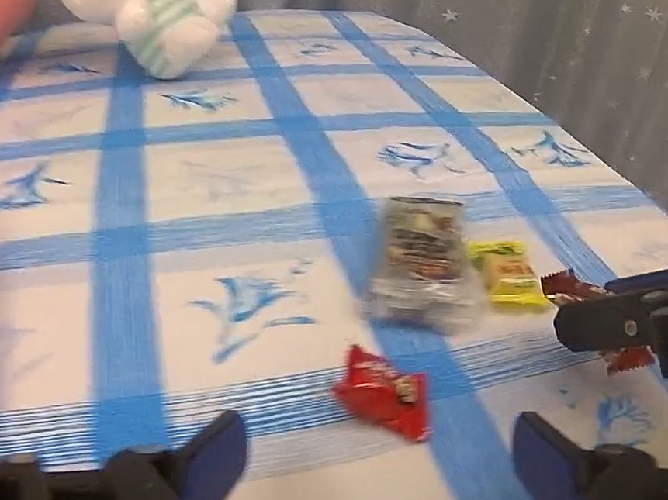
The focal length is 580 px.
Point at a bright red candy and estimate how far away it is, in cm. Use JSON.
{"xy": [384, 393], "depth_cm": 20.5}
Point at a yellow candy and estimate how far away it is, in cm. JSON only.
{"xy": [507, 275], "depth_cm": 27.0}
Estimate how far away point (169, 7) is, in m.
0.386
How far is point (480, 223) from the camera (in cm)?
31.8
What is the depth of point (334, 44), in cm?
54.2
